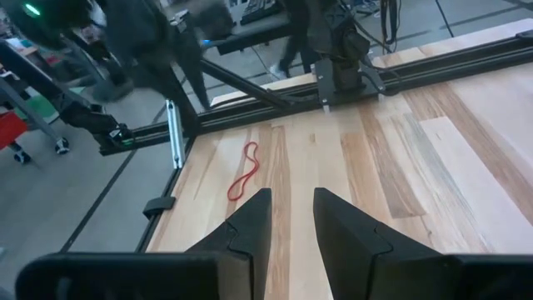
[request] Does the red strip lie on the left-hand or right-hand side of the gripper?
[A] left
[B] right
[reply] A
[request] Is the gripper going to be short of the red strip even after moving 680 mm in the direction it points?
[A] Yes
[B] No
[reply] B
